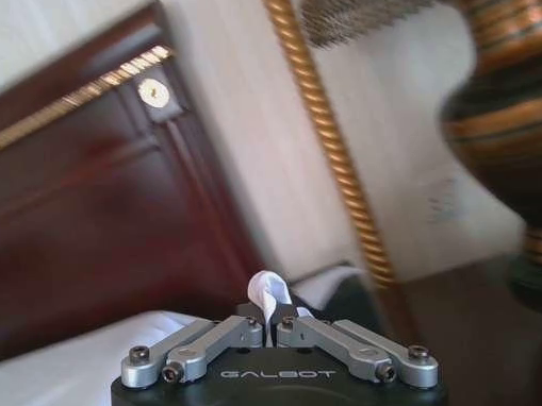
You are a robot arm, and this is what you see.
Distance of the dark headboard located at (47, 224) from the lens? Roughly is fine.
It's 77 cm away.
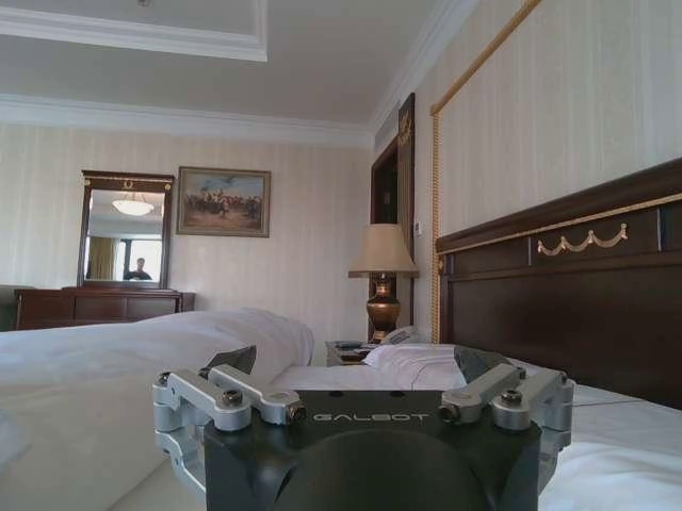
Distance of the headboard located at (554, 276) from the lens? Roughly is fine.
It's 127 cm away.
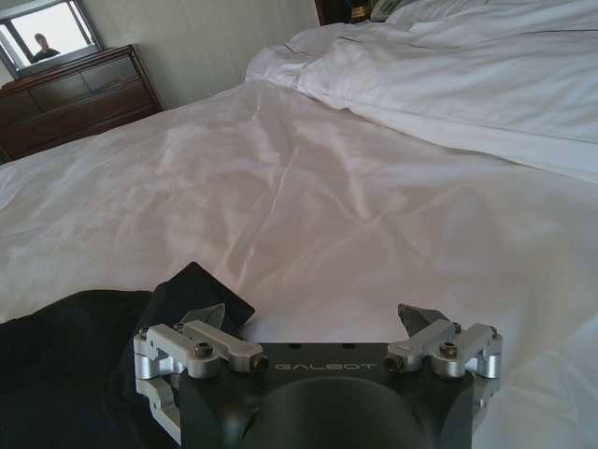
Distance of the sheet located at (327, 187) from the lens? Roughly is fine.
It's 52 cm away.
